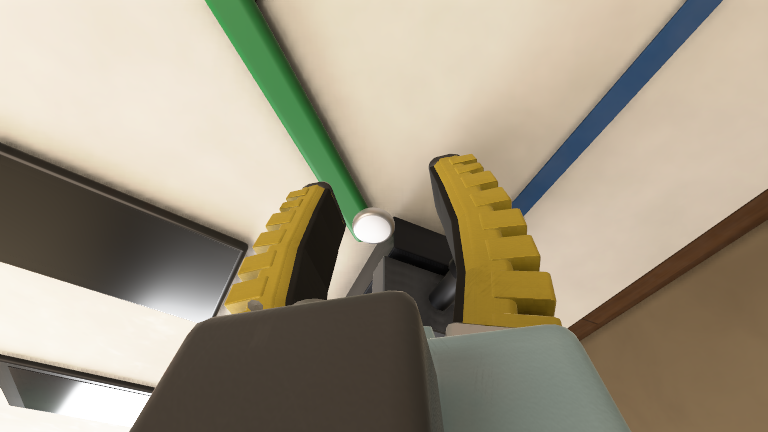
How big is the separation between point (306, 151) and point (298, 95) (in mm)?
51

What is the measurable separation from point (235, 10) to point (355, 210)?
7.76 inches

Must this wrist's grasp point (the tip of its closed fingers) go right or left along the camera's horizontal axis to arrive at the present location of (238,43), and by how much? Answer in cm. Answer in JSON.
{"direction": "left", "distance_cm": 11.4}

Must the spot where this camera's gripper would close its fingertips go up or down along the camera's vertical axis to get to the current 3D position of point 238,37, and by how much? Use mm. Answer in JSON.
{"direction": "up", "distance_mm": 131}

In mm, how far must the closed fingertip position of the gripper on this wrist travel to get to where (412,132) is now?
169

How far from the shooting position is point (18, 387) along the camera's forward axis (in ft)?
1.97

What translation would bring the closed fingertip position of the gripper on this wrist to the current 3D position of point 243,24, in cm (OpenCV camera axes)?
(-10.7, -13.8, 8.3)

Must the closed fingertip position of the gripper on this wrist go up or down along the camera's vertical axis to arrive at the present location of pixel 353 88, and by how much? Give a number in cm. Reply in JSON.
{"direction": "up", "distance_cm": 10.8}

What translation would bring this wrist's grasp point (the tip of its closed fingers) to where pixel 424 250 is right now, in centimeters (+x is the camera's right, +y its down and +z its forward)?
(4.4, 4.5, 18.2)

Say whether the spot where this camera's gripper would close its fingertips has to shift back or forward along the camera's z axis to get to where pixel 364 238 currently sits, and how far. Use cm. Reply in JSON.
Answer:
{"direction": "forward", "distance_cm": 8.2}

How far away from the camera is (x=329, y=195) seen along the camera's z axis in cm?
13.7

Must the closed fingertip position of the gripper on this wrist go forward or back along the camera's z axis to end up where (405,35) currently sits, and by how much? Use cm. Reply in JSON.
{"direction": "forward", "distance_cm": 10.1}

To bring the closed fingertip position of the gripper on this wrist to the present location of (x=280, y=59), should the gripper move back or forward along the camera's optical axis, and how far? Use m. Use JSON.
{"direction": "forward", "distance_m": 0.099}

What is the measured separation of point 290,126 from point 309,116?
0.81 inches

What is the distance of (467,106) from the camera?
0.28m

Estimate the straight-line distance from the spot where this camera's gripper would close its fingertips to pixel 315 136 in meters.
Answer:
0.16

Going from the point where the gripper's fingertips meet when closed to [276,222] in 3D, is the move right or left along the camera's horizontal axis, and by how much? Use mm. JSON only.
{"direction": "left", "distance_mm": 43}

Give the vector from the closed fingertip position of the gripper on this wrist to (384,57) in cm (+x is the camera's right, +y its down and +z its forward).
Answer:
(0.0, -12.8, 11.1)

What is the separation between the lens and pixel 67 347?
534 millimetres

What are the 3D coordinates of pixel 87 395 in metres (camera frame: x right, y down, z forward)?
(-0.619, 0.375, 0.619)
